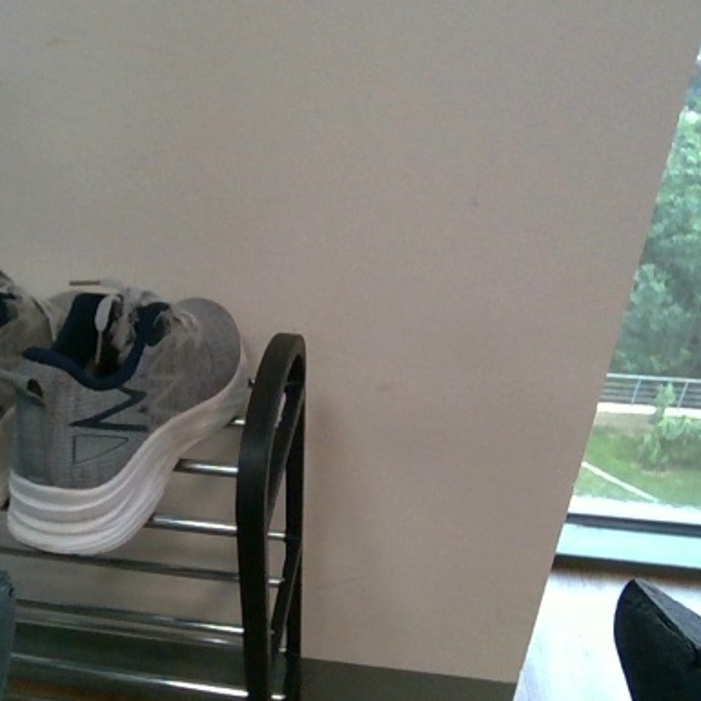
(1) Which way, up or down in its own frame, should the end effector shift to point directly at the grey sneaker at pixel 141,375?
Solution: down
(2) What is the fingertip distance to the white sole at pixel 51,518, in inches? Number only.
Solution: 13.7
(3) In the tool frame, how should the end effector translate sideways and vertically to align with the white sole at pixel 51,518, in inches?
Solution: left by 5.1, down by 7.2
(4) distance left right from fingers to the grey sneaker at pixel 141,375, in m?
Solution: left by 0.076
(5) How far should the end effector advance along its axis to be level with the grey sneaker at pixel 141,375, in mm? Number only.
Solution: 305
